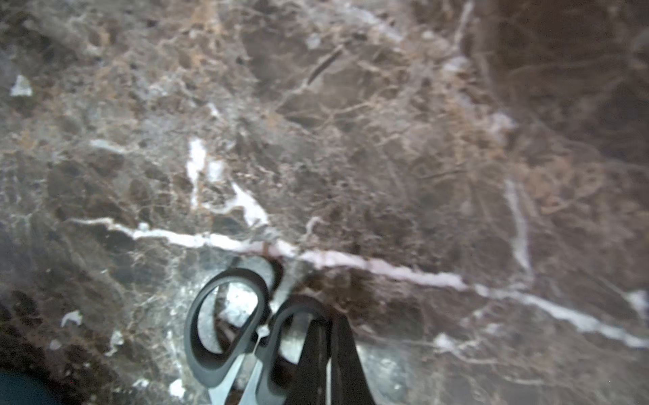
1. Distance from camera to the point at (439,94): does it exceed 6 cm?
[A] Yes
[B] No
[A]
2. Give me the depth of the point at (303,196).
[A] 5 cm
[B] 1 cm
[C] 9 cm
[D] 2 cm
[C]
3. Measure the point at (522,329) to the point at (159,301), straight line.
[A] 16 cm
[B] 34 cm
[A]
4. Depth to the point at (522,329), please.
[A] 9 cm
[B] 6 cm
[A]
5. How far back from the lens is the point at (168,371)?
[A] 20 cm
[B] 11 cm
[B]
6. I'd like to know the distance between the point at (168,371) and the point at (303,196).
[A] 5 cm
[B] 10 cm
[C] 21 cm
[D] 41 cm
[B]
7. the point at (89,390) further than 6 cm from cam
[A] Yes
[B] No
[A]
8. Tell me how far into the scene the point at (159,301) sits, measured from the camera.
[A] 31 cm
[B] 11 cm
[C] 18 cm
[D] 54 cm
[B]
